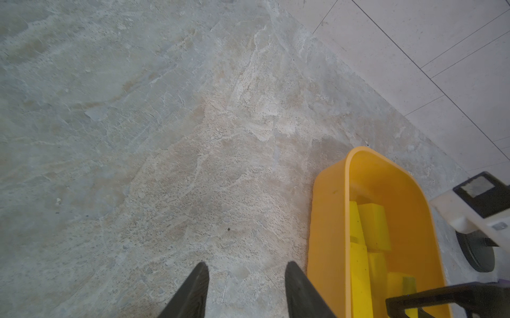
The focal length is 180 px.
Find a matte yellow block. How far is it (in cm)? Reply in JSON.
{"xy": [372, 215], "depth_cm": 24.1}
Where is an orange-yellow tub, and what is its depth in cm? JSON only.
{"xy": [364, 179], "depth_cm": 26.9}
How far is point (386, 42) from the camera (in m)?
0.374
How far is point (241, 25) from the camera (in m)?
0.290
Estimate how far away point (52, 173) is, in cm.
14.1
